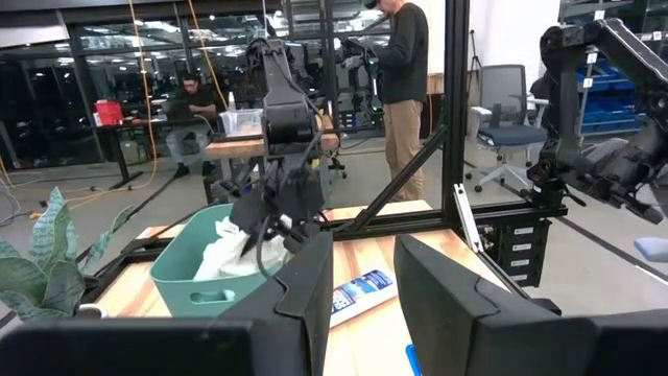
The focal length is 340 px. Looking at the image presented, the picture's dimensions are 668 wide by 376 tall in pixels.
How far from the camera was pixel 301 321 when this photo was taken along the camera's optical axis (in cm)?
5.7

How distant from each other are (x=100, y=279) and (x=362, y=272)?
50.9 centimetres

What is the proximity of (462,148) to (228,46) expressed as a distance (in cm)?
410.5

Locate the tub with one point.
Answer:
(177, 277)

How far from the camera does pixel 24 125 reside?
4.275 m

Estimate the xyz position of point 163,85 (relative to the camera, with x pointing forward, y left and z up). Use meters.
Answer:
(4.242, 2.181, 1.340)

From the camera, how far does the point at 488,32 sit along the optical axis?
12.905 feet

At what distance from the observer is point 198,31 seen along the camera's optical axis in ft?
13.197

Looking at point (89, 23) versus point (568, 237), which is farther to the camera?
point (89, 23)

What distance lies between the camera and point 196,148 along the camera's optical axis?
4.088 m

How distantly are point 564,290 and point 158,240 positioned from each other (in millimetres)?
2020

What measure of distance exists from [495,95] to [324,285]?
3779mm

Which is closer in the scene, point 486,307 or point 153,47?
point 486,307

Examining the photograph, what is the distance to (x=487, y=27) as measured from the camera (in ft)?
12.879

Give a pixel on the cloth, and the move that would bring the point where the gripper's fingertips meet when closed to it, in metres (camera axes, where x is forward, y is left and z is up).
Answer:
[234, 256], offset (0.417, 0.169, -0.082)

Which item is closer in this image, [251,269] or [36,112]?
[251,269]

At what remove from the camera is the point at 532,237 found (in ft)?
2.585

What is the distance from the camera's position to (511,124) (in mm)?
3295

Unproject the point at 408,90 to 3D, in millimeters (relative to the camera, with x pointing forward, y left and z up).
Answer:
(1941, -416, 579)
